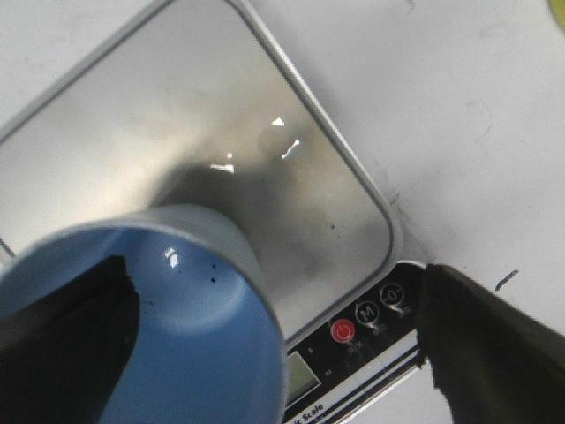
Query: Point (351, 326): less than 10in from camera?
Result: yes
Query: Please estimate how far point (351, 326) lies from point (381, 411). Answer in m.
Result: 0.057
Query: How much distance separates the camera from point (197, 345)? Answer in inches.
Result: 6.8
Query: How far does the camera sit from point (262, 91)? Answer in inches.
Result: 7.0
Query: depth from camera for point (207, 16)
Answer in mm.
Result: 171
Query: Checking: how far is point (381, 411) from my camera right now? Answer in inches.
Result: 9.0
